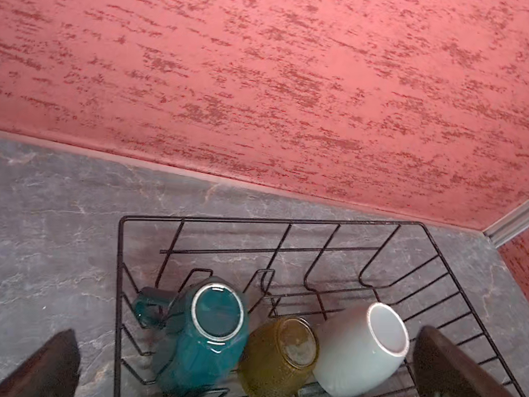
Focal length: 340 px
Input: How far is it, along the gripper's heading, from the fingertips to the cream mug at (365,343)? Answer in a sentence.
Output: Counting only the direction the gripper points, the cream mug at (365,343) is ahead of the jaw tips by 6.7 in.
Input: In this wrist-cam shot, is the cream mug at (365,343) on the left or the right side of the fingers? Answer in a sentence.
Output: With the gripper as reference, the cream mug at (365,343) sits to the right.
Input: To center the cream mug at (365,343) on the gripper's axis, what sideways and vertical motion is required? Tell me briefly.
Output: You'd move 4.9 in right and 9.4 in down.
